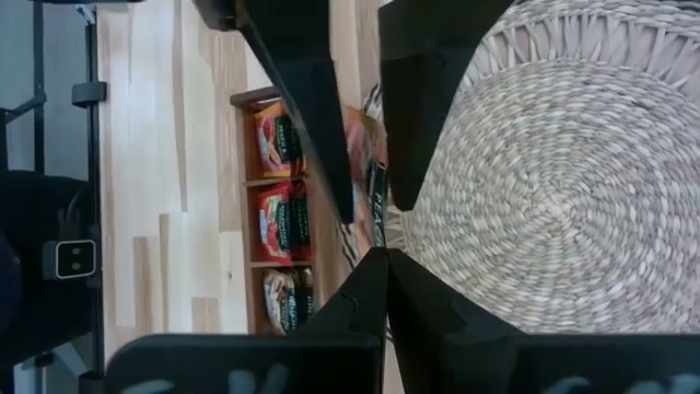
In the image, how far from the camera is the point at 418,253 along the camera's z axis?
13.05 inches

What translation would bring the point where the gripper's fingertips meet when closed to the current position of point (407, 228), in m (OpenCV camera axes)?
(0.041, 0.008, 0.227)

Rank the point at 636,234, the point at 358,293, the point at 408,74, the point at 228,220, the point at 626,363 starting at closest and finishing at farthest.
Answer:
the point at 626,363, the point at 358,293, the point at 408,74, the point at 636,234, the point at 228,220

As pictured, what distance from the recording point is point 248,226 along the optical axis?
1.112 ft

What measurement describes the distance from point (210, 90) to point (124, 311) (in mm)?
296

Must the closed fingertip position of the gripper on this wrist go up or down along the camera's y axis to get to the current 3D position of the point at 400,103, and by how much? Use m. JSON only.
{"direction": "up", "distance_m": 0.051}

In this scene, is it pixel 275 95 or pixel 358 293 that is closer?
pixel 358 293

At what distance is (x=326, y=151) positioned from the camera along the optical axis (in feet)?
0.357

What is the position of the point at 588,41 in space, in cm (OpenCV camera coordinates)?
(19.9, -13.3, 29.5)

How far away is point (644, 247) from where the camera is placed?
277mm

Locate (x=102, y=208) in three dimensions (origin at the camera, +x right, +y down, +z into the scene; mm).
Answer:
(-328, 11, 462)

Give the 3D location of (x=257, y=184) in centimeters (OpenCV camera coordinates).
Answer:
(-9.0, -1.5, 33.8)

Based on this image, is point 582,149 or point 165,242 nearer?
point 582,149

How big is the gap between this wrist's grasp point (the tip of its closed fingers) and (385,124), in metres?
0.050

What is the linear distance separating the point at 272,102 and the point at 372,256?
26.0 cm

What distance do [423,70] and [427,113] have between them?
0.043 feet

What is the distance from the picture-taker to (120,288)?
1.466ft

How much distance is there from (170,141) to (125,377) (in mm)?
451

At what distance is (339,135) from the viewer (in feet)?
0.353

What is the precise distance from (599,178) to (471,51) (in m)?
0.247

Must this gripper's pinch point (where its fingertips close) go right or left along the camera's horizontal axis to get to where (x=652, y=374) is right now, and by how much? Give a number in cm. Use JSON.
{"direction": "right", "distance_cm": 2.1}

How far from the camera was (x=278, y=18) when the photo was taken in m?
0.089

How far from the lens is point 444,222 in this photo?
1.067 ft

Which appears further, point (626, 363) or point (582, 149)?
point (582, 149)

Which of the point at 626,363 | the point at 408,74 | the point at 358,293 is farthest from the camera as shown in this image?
the point at 408,74

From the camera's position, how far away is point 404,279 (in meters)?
0.085

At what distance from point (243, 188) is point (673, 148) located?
1.188 ft
